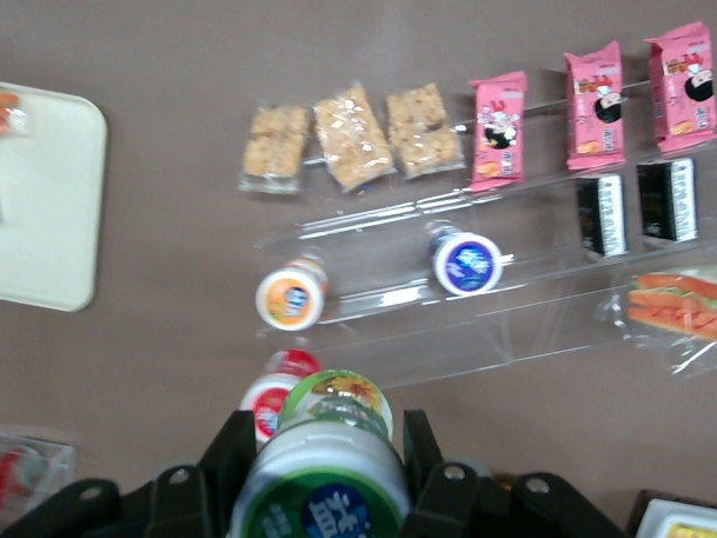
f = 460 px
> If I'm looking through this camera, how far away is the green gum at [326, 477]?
0.122 m.
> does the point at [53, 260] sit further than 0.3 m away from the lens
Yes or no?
Yes.
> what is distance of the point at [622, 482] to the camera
0.599 m.
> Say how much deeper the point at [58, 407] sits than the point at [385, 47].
0.082 m.
